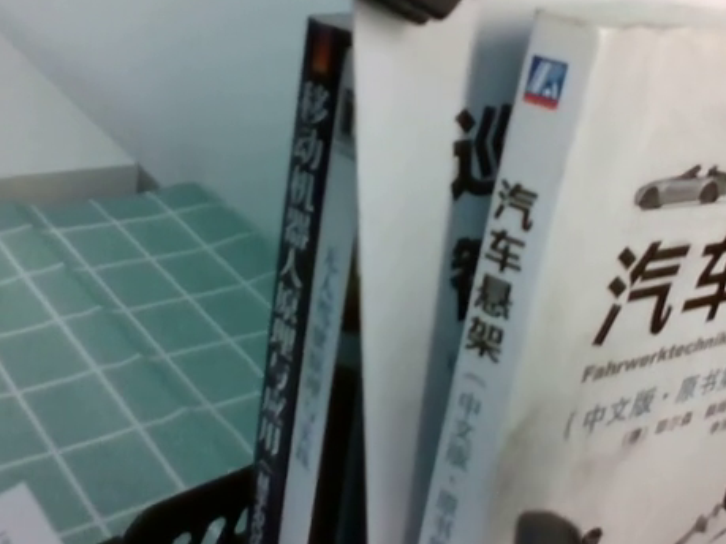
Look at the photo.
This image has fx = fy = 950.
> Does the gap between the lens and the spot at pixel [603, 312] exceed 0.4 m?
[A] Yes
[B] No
[B]
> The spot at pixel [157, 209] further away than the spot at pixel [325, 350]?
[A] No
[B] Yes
[B]
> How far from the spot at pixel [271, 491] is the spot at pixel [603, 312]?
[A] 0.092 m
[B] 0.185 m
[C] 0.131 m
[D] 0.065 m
[C]
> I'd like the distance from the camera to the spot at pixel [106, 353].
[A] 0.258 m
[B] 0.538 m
[B]
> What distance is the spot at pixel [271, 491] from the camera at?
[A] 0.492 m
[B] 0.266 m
[B]
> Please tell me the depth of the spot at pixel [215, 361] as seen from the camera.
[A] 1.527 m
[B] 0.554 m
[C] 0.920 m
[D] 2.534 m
[B]
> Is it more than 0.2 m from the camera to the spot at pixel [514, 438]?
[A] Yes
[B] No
[B]
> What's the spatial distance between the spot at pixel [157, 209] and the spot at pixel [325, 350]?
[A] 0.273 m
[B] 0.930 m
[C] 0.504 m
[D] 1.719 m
[C]
